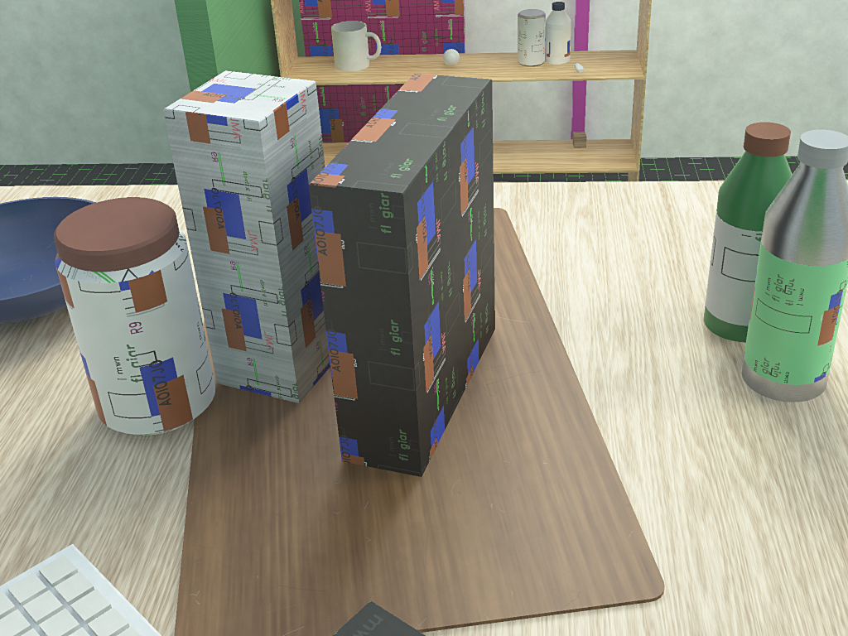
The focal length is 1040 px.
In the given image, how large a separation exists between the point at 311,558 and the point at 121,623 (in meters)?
0.11

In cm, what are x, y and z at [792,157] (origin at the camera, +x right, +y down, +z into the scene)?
(110.6, -48.0, 310.6)

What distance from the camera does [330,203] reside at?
0.57 metres

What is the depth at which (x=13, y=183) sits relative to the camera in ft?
10.56

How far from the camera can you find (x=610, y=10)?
114.90 inches

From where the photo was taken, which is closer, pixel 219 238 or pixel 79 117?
pixel 219 238

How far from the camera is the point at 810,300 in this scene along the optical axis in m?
0.67

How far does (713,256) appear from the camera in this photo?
76.9cm

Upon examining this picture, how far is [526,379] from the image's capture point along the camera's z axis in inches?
29.54

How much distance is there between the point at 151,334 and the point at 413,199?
21.0 centimetres

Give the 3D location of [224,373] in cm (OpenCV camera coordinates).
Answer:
(-14.5, 4.1, 75.4)

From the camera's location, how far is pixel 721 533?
24.32 inches

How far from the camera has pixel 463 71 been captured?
8.176 feet

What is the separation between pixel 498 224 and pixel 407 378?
354 mm

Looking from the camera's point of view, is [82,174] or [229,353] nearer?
[229,353]

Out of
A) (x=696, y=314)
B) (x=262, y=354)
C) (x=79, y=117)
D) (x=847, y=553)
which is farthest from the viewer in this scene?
(x=79, y=117)

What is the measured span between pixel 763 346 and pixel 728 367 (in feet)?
0.17

